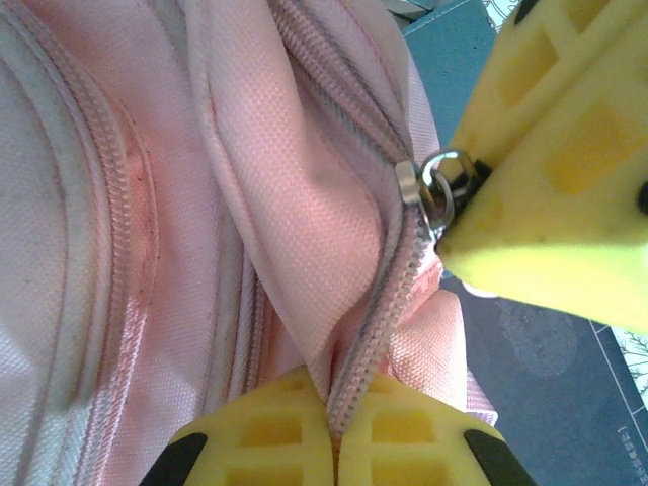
So how far away from us is the spot at 275,387 in this picture?
(a) 8.0 cm
(b) 5.5 cm
a
So how far away from us is the spot at 631,366 in this picture?
(a) 20.8 cm
(b) 36.7 cm
a
So how far away from us is the spot at 485,42 in this picture?
(a) 17.3 cm
(b) 8.2 cm
a
So how far away from us is the spot at 9,297 in this picture?
(a) 20.0 cm
(b) 4.2 cm
(c) 1.9 cm
(d) 9.1 cm
d
So how far away from us is the spot at 351,432 in this picture?
(a) 3.9 cm
(b) 6.4 cm
b
So how far away from us is the spot at 67,449 in this picture?
(a) 9.8 cm
(b) 5.8 cm
a
the camera and the spot at 390,48 more than 10 cm apart?
(a) No
(b) Yes
a
